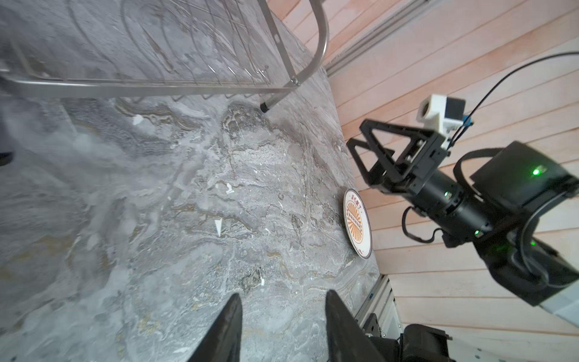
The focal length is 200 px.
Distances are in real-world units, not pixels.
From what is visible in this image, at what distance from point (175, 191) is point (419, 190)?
272mm

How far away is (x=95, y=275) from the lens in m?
0.149

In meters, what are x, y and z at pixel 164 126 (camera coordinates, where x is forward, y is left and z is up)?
(0.218, 0.130, 0.059)

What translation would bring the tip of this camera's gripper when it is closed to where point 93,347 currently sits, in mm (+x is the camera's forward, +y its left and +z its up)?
(44, 133, -55)

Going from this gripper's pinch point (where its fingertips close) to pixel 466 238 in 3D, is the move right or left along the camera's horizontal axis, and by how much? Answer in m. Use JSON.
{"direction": "right", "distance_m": 0.236}

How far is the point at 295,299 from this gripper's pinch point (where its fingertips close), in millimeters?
237

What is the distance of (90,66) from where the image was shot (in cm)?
18.1

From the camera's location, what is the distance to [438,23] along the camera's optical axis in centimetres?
57.5

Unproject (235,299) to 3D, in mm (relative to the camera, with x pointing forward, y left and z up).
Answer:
(89, 22, -47)

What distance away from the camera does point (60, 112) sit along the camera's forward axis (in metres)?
0.158

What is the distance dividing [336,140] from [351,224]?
24.7 centimetres

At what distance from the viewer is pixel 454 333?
0.574 metres

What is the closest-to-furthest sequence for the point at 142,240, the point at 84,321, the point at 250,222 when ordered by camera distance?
the point at 84,321
the point at 142,240
the point at 250,222

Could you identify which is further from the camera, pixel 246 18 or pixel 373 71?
pixel 373 71

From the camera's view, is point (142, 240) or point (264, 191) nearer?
point (142, 240)

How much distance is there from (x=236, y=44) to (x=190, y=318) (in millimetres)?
384

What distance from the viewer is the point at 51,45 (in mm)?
164

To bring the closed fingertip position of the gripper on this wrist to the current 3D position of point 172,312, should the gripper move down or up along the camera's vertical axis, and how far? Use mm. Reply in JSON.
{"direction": "down", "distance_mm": 56}

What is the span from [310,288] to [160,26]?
15.91 inches

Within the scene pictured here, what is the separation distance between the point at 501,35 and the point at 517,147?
496mm

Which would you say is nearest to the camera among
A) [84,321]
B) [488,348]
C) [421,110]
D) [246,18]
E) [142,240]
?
[84,321]

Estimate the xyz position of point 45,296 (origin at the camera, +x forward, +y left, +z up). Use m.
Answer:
(0.130, 0.154, -0.067)

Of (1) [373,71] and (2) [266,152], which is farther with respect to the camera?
(1) [373,71]

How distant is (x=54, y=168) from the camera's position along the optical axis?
0.484 ft

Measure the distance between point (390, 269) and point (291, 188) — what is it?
515 millimetres

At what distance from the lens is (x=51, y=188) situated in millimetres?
144

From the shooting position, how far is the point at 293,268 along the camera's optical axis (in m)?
0.318
